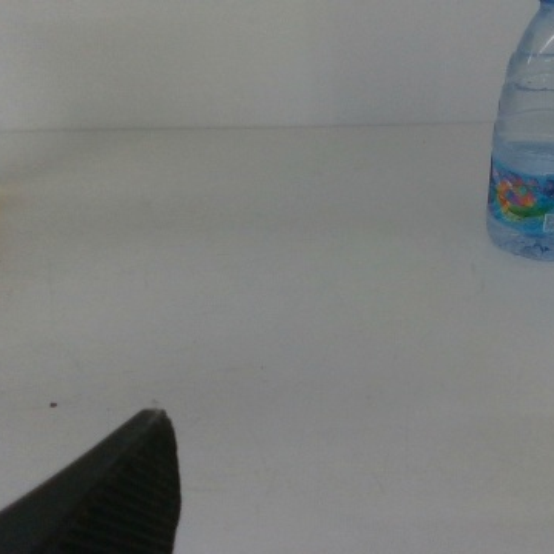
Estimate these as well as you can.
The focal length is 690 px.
the bottle at pixel column 553, row 120 camera depth: 15.3 inches
left or right the bottle at pixel column 553, row 120: Right
